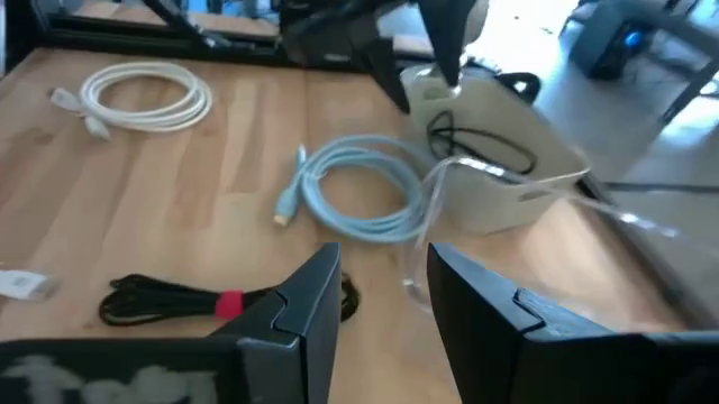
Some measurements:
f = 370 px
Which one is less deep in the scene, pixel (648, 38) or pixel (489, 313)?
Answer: Looks like pixel (489, 313).
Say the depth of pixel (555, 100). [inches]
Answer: 106.7 in.
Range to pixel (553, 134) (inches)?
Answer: Somewhere near 16.4 in.
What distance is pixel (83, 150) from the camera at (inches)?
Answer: It's 15.1 in away.
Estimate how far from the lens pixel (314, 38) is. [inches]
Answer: Close to 9.1 in.
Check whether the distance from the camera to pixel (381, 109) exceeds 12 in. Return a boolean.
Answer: True
